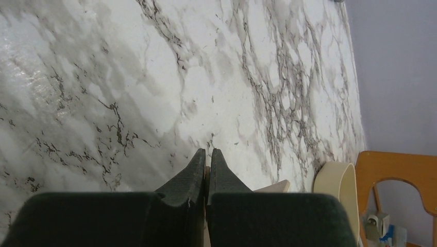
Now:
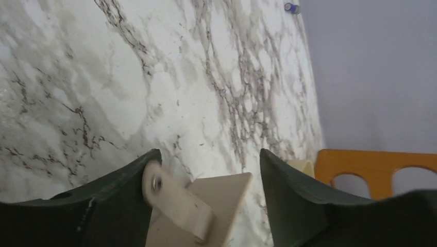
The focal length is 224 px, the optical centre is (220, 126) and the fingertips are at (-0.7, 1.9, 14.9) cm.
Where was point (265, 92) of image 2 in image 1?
[304, 88]
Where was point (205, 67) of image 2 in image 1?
[241, 61]
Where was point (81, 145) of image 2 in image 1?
[115, 142]
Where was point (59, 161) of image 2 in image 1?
[93, 159]
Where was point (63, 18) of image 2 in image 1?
[99, 11]
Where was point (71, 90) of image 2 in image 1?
[106, 86]
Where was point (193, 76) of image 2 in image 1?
[229, 71]
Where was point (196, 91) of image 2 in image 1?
[231, 86]
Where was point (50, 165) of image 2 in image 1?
[85, 162]
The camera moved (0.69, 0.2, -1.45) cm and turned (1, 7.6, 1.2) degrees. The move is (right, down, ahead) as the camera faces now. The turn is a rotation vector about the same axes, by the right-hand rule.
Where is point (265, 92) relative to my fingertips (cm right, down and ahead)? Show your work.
Same point in image 1: (304, 88)
Lens distortion: small
Without the rotation = (304, 88) rotated by (-1, -7.6, -1.2) degrees = (271, 92)
Shift in x = 271 - 265 = 6 px, too small to triangulate
Depth by eye ≈ 38.2 cm
Right of the camera = (x - centre x) × depth / focal length = (265 - 220) × 38.2 / 224 = 7.7 cm
Down from the camera = (y - centre y) × depth / focal length = (92 - 126) × 38.2 / 224 = -5.8 cm
From the fingertips = (right, down, depth) - fingertips = (7.7, -5.8, 38.2) - (-0.7, 1.9, 14.9) = (8.4, -7.7, 23.3) cm
Would the fingertips close on that exact spot? no
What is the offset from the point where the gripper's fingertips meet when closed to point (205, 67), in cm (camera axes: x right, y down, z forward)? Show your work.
Same point in image 1: (241, 61)
Lens distortion: small
Without the rotation = (241, 61) rotated by (-1, -7.6, -1.2) degrees = (210, 65)
Shift in x = 210 - 205 = 5 px, too small to triangulate
Depth by eye ≈ 25.5 cm
Right of the camera = (x - centre x) × depth / focal length = (205 - 220) × 25.5 / 224 = -1.7 cm
Down from the camera = (y - centre y) × depth / focal length = (67 - 126) × 25.5 / 224 = -6.7 cm
From the fingertips = (right, down, depth) - fingertips = (-1.7, -6.7, 25.5) - (-0.7, 1.9, 14.9) = (-1.0, -8.6, 10.6) cm
Would the fingertips close on that exact spot? no
